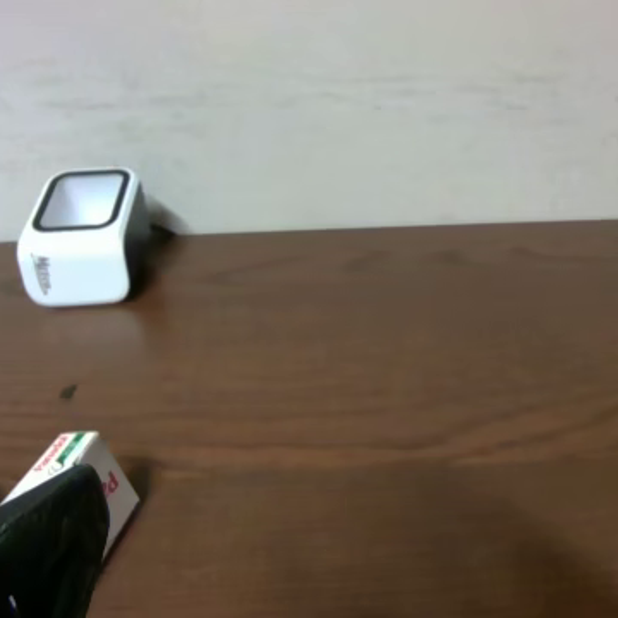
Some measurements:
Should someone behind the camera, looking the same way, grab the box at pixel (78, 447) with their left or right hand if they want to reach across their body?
Right

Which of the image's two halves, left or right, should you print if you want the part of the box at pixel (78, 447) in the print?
Left

